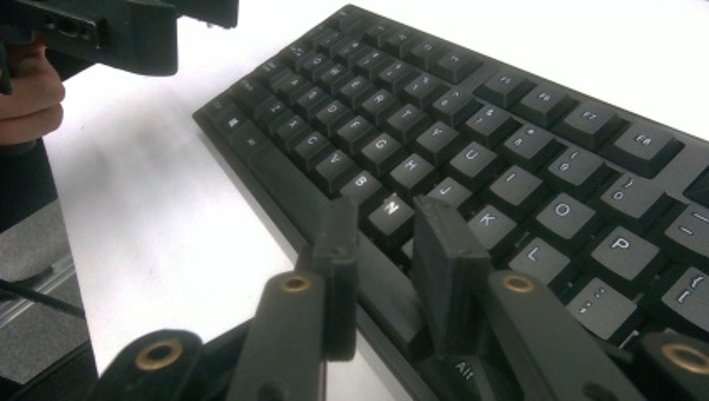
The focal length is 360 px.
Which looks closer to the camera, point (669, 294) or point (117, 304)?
point (669, 294)

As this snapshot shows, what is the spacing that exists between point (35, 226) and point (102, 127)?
1361 mm

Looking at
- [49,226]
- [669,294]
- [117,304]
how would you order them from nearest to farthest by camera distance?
[669,294] < [117,304] < [49,226]

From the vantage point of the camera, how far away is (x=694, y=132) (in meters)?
0.145

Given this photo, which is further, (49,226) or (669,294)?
(49,226)

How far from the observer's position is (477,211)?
12.9cm

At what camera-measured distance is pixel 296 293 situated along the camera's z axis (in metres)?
0.065

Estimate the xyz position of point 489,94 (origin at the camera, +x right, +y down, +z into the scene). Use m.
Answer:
(0.059, -0.046, 0.158)

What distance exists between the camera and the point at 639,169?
4.76 inches

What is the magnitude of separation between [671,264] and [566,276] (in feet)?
0.097

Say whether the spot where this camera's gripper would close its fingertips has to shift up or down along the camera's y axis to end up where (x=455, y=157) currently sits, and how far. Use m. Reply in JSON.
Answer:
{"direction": "up", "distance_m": 0.023}

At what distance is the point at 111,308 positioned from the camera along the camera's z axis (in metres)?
0.169

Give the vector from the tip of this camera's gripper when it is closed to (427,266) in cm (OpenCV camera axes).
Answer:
(0.8, 0.9, -2.8)

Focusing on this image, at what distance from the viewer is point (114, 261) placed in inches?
7.31

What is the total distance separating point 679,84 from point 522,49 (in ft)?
0.238

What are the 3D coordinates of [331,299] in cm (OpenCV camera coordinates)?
(-0.4, 1.9, 7.0)

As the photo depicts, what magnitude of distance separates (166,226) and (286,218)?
7.9 centimetres

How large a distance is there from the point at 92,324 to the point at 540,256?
0.190 meters

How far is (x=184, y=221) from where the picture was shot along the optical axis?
7.46 inches

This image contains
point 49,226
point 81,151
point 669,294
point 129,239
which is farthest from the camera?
point 49,226

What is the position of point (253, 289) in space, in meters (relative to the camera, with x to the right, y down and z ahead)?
(-0.043, 0.038, 0.155)

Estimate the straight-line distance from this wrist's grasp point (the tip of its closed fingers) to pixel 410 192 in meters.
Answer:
0.031

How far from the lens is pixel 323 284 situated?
6.7 centimetres

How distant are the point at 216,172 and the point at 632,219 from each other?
0.189 meters

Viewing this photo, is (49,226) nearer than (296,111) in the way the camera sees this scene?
No

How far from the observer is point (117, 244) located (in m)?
0.192

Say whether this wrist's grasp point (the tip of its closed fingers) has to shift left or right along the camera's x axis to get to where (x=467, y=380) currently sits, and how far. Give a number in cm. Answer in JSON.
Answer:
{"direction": "right", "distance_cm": 2.2}
